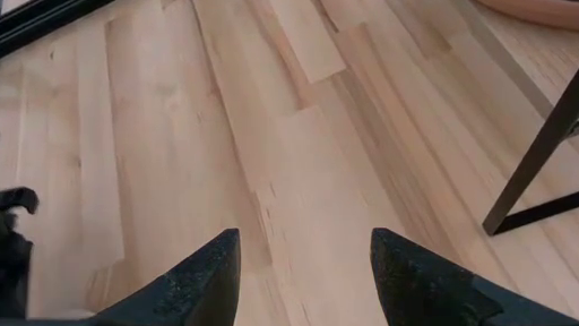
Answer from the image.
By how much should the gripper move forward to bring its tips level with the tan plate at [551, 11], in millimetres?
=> about 76 millimetres
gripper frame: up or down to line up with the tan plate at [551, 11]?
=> up
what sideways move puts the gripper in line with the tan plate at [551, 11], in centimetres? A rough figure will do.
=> 11 centimetres right
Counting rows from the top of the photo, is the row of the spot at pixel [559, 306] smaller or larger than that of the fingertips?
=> larger
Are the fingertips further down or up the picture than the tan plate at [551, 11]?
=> down
